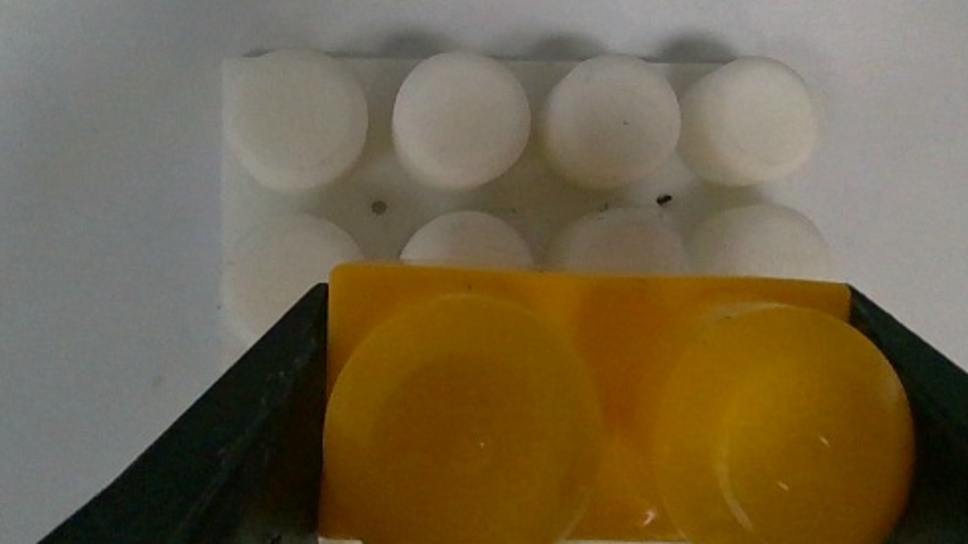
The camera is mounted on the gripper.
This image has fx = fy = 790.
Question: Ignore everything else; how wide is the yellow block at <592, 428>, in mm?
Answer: 28 millimeters

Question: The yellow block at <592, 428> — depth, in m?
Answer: 0.075 meters

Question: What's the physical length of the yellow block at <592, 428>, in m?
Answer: 0.056 meters

